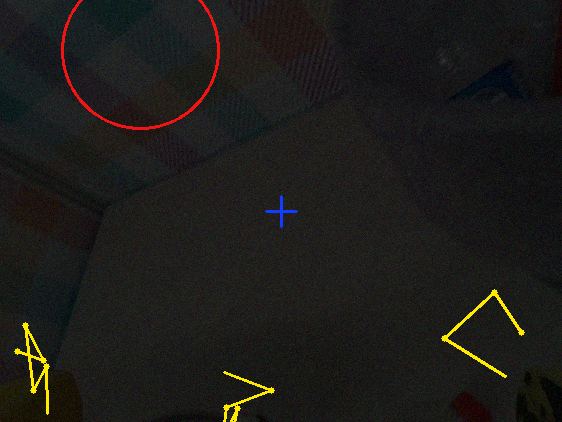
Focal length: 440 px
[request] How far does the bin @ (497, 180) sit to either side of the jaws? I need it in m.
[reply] right 0.081
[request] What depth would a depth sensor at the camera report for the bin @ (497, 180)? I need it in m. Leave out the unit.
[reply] 0.175
